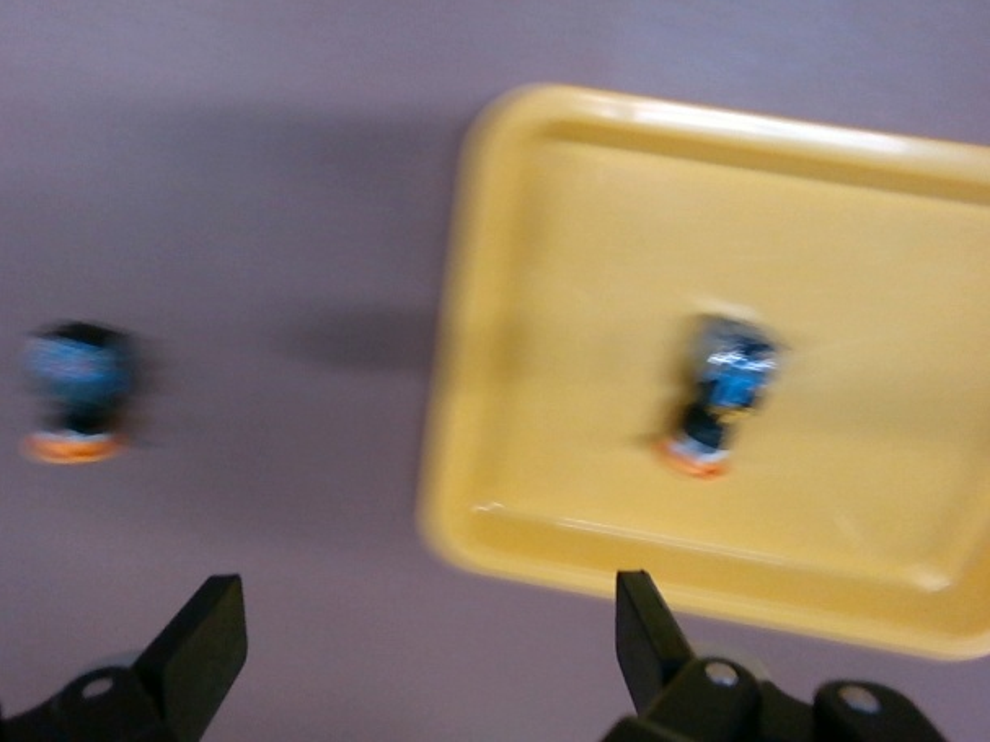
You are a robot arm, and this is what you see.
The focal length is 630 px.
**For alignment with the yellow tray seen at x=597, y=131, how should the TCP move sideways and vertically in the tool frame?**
Right 7.0 centimetres / up 14.6 centimetres

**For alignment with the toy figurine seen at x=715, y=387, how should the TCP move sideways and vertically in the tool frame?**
Right 13.4 centimetres / up 2.5 centimetres

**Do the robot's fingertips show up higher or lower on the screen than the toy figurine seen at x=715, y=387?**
Lower

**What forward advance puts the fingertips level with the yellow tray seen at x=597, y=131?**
Roughly 14.3 centimetres

